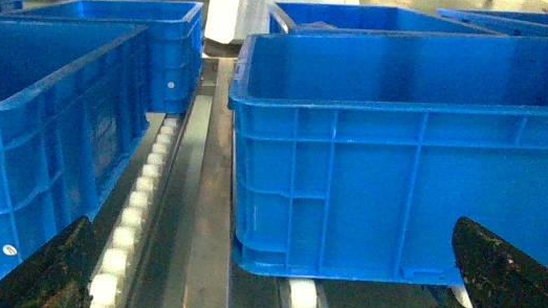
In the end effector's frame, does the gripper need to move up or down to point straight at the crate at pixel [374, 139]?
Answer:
Down.
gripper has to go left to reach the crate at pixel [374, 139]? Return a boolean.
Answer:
False
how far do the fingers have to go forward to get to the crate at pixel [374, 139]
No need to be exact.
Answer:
0.19 m.
